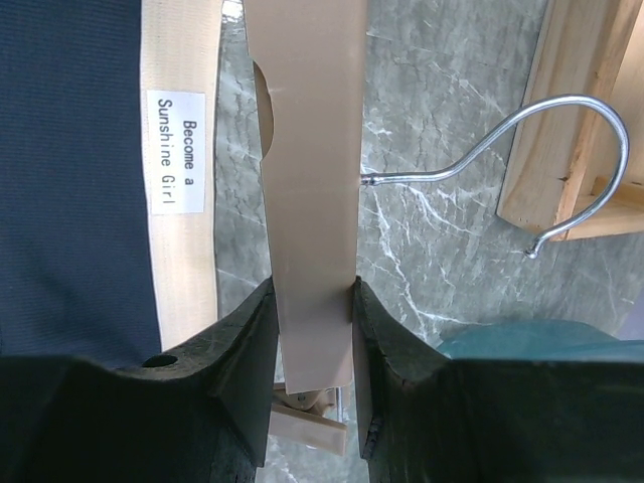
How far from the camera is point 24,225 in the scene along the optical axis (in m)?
0.20

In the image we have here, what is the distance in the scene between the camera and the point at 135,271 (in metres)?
0.22

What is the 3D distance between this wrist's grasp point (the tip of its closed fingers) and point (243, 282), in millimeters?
122

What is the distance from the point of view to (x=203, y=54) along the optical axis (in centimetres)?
19.4

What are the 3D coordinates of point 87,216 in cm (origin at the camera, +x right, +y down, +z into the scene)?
(-12.6, -1.2, 20.4)

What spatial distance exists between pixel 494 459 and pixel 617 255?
0.47 m

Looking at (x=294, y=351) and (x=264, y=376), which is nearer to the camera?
(x=264, y=376)

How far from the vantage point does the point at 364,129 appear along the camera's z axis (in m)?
0.25

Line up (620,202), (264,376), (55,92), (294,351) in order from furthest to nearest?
(620,202) → (55,92) → (294,351) → (264,376)

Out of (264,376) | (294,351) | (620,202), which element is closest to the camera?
(264,376)

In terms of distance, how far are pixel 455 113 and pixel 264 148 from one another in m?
0.20

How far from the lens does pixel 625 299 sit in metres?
0.44

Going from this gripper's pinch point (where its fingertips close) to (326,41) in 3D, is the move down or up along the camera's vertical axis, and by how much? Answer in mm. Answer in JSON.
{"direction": "up", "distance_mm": 65}

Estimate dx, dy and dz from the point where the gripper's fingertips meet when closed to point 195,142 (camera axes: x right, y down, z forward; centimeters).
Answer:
(-6.5, -7.0, 5.9)

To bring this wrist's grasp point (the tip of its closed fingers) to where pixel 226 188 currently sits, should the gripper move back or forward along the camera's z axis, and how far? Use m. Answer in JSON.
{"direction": "forward", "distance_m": 0.081}

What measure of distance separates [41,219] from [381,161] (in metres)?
0.19

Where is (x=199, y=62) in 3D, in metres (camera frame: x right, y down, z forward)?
(-0.064, -0.087, 0.194)

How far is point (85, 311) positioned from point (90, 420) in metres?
0.22

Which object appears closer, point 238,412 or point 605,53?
point 238,412

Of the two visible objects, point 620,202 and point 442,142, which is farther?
point 620,202

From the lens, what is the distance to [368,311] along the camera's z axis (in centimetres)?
10.8

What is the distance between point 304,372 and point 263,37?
117mm

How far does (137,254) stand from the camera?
220 millimetres

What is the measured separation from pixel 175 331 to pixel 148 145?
11.4 centimetres

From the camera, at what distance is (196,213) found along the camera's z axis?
224mm

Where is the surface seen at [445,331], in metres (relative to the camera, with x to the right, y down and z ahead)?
(0.103, 0.082, 0.352)

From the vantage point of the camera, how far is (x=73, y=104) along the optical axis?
184 millimetres
